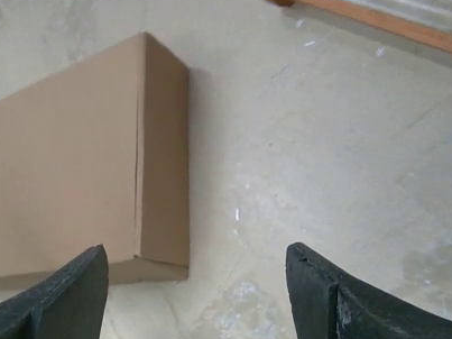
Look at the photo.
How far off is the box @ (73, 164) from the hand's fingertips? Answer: approximately 0.235 m
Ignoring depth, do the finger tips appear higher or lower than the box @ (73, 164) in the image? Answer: lower
